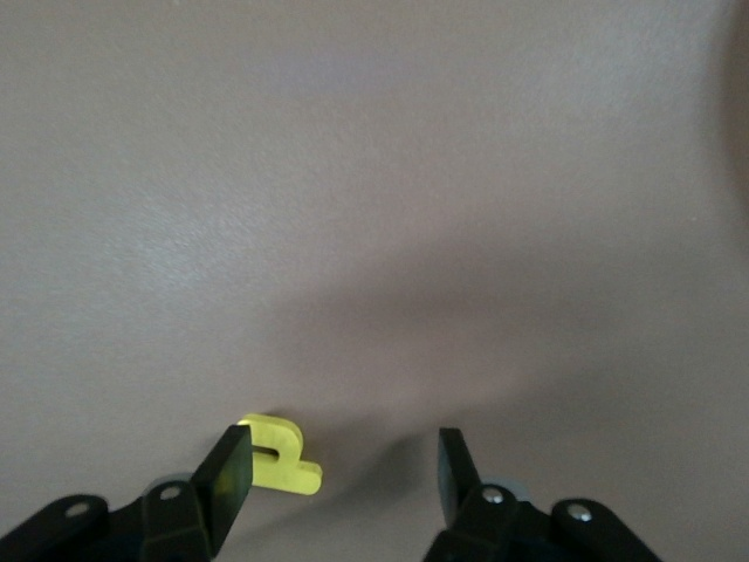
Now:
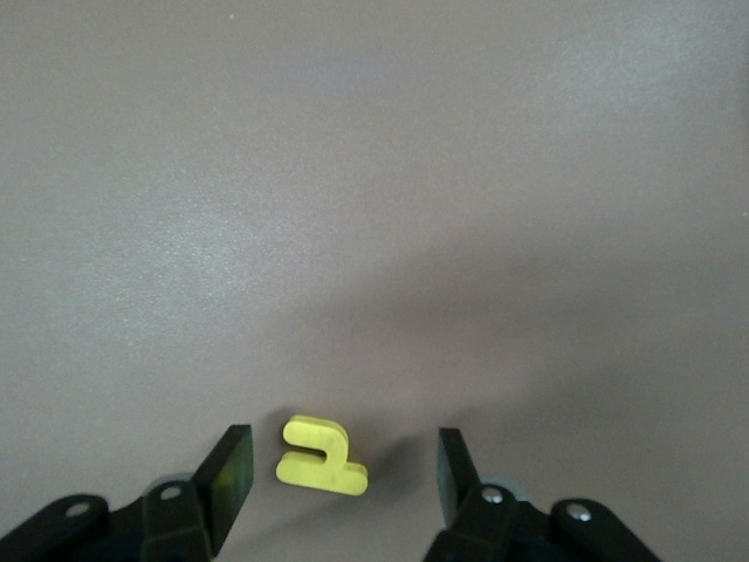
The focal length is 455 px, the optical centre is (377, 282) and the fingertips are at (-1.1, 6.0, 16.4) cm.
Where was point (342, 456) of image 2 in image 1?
[294, 454]
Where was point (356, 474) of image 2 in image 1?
[309, 473]
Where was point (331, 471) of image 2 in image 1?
[284, 470]
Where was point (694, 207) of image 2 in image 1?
[647, 210]
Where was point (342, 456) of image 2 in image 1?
[294, 454]
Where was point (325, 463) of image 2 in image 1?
[278, 462]
